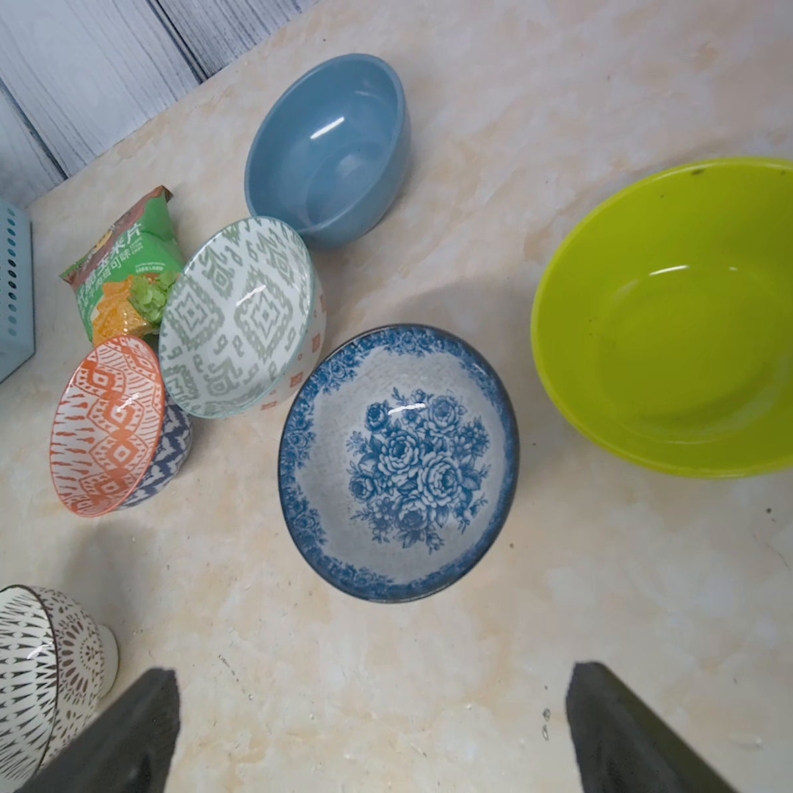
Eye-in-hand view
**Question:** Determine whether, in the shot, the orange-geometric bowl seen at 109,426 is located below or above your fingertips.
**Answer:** Above.

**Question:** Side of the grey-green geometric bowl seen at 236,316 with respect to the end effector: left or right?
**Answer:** Left.

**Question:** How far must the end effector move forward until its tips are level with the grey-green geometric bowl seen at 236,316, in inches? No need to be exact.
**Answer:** Approximately 10 inches.

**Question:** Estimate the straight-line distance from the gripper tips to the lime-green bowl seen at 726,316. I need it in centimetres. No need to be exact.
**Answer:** Approximately 20 centimetres.

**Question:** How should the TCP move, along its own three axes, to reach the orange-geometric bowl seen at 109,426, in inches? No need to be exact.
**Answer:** Left 8 inches, then down 3 inches, then forward 9 inches.

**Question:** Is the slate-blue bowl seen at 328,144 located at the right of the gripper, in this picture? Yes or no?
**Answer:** No.

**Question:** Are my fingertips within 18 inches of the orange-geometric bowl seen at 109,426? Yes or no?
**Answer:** Yes.

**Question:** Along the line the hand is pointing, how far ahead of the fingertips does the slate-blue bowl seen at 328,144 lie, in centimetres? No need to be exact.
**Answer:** Approximately 29 centimetres.

